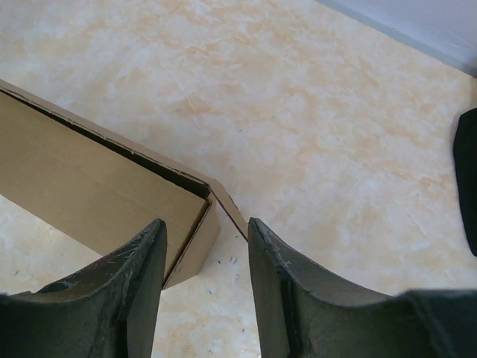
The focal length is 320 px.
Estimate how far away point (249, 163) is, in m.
0.403
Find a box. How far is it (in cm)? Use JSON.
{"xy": [86, 179], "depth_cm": 20.4}
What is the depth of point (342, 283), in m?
0.079
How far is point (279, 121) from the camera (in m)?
0.420
